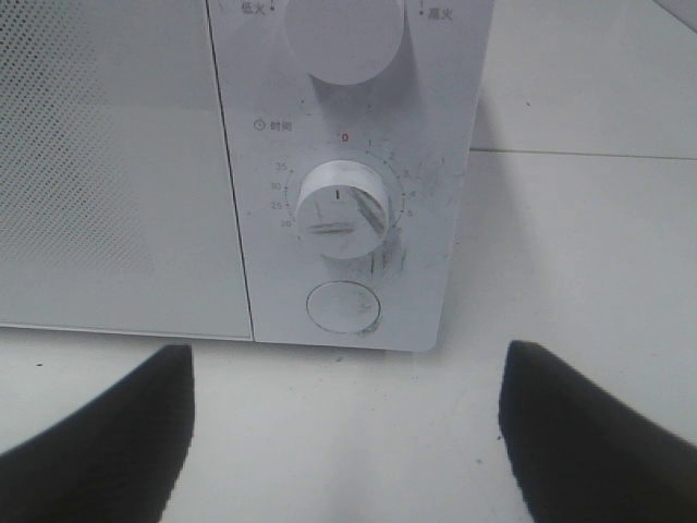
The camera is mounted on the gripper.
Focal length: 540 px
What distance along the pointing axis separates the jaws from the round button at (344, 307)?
Estimated 5.2 in.
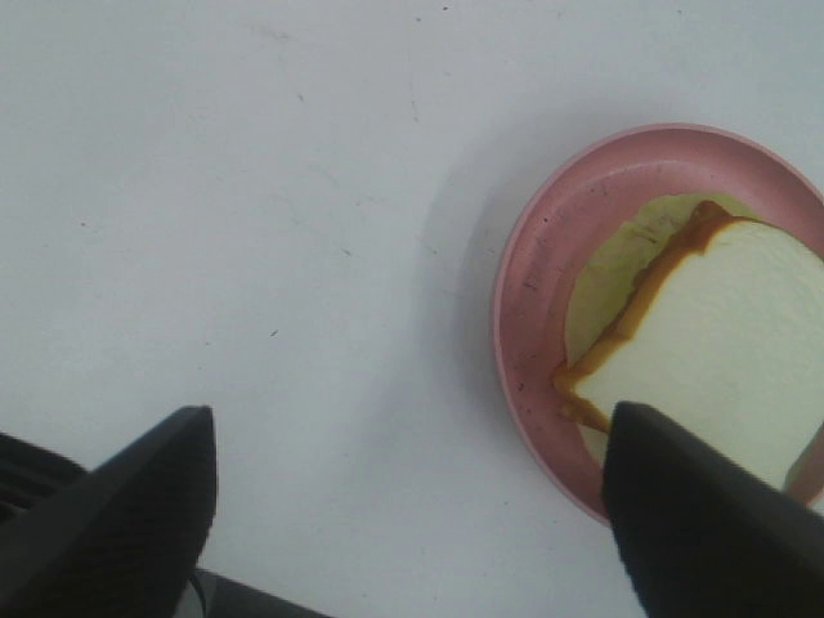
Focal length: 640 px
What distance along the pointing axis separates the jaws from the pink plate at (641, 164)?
Estimated 9.6 in.
